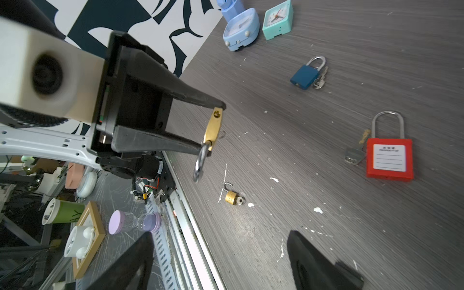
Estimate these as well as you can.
Which side should I shove the red padlock at (389,152) from, right or left, so it slides out of the frame across the more distant side edge? Answer: right
If you listed the objects in the order a Hebrew reader scans a line, which comes last, the small brass padlock at (234,198) or the red padlock at (389,152)? Answer: the small brass padlock
If the photo were rotated 90 degrees counterclockwise, would the key at (355,154) appear above or below the small brass padlock at (234,198)? Answer: above
